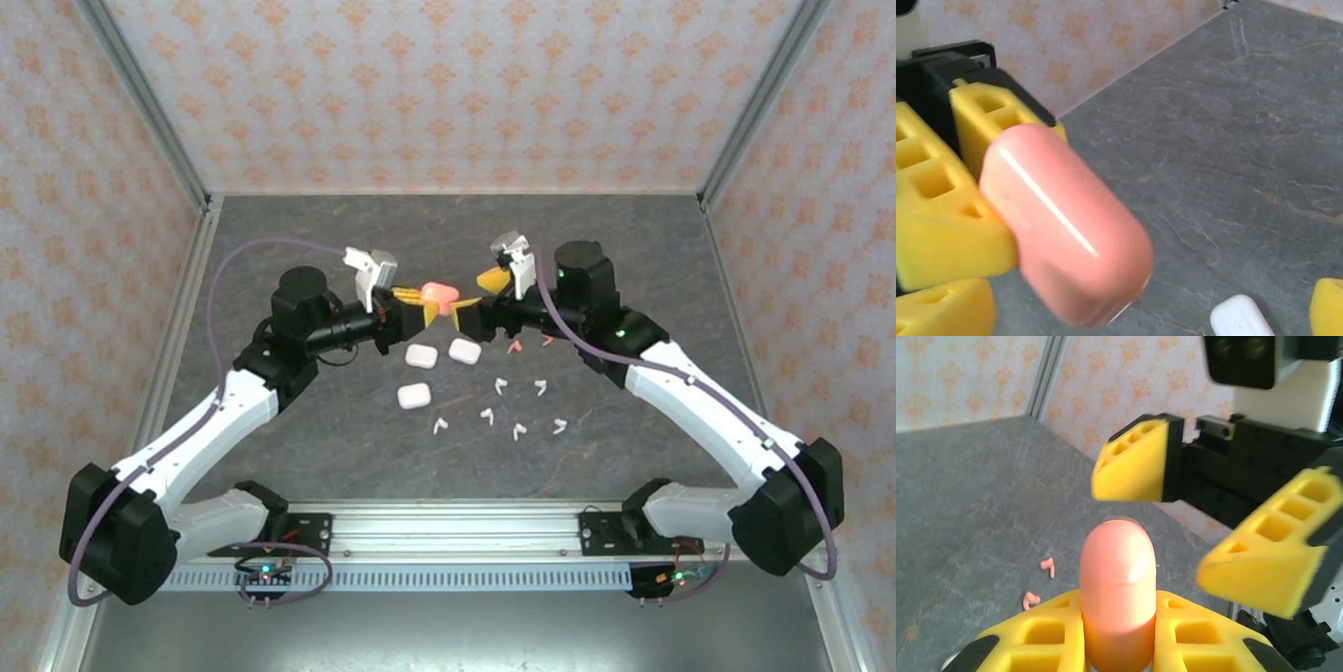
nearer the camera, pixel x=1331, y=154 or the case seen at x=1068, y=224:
the case seen at x=1068, y=224
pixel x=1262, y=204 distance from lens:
42cm
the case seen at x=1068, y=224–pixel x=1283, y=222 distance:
35cm
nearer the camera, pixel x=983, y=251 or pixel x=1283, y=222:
pixel x=983, y=251
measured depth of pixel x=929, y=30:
61cm
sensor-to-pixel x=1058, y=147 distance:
11cm
